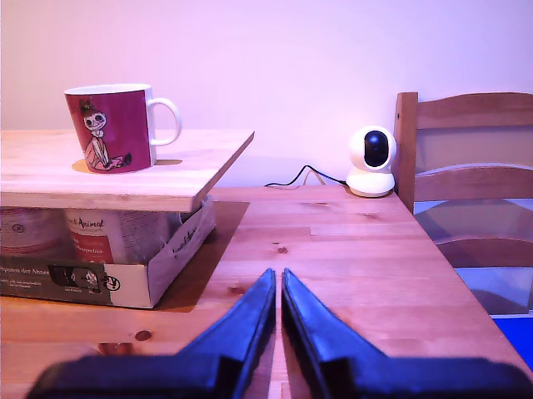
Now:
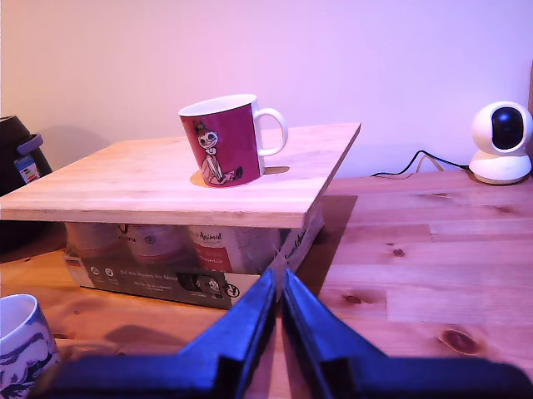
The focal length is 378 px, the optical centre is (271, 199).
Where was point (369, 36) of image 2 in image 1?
[264, 55]
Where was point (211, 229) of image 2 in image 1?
[92, 215]
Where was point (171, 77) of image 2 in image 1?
[59, 68]
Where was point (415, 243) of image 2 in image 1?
[298, 243]
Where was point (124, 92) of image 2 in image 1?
out of view
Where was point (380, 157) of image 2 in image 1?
[271, 168]
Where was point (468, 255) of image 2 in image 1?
[340, 252]
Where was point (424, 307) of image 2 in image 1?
hidden
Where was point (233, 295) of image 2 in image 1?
[113, 288]
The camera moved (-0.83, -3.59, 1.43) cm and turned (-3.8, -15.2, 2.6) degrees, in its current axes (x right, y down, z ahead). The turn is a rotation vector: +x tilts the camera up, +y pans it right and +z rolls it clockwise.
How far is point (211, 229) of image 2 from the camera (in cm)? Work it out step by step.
Same point in image 1: (92, 215)
Lens distortion: small
Corrected for the turn = (92, 215) rotated by (3.8, 15.2, -2.6) degrees = (204, 195)
Disparity in y = 195 − 229 = -34 px
Pixels from centre = 195 − 199 = -4 px
Depth = (focal length × move down − pixels from centre × move ahead) ÷ disparity = (378 × (-3.59) − (-4) × 1.43) ÷ (-34) = (-1357.02 − (-5.72)) ÷ (-34) = -1351.3 ÷ (-34) = 39.7 cm
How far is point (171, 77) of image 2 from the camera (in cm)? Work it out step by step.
Same point in image 1: (59, 68)
Lens distortion: small
Corrected for the turn = (59, 68) rotated by (3.8, 15.2, -2.6) degrees = (167, 61)
Disparity in y = 61 − 77 = -16 px
Pixels from centre = 61 − 199 = -138 px
Depth = (focal length × move down − pixels from centre × move ahead) ÷ disparity = (378 × (-3.59) − (-138) × 1.43) ÷ (-16) = (-1357.02 − (-197.34)) ÷ (-16) = -1159.68 ÷ (-16) = 72.5 cm
